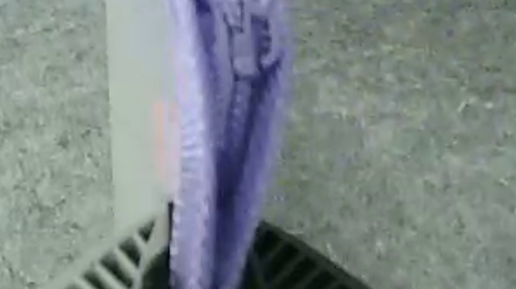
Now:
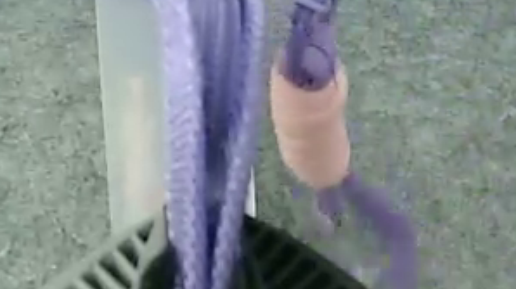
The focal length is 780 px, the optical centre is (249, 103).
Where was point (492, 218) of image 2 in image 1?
[457, 216]
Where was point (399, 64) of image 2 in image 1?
[351, 59]
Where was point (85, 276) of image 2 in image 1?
on the gripper
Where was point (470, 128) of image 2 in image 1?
[428, 122]
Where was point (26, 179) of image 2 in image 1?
out of view
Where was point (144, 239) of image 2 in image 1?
on the gripper
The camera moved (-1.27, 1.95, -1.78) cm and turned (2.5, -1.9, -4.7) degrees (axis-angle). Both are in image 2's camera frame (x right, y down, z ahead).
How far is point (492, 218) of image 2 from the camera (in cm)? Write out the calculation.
Match in image 1: (457, 216)
Lens distortion: small
Corrected for the turn = (457, 216) rotated by (-2.5, 1.9, 4.7) degrees = (475, 270)
Parallax in y = 270 - 218 = 52 px
Pixels from centre = 270 - 103 = 167 px
Depth = (focal length * move down - pixels from centre * move ahead) / parallax = (780 * 1.95 - 167 * (-1.78)) / 52 = (1521 - (-297.26)) / 52 = 1818.26 / 52 = 35.0 cm
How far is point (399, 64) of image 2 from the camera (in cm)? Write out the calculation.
Match in image 1: (351, 59)
Lens distortion: small
Corrected for the turn = (351, 59) rotated by (-2.5, 1.9, 4.7) degrees = (379, 103)
Parallax in y = 103 - 64 = 39 px
Pixels from centre = 103 - 103 = 0 px
Depth = (focal length * move down - pixels from centre * move ahead) / parallax = (780 * 1.95 - 0 * (-1.78)) / 39 = (1521 - 0) / 39 = 1521 / 39 = 39.0 cm
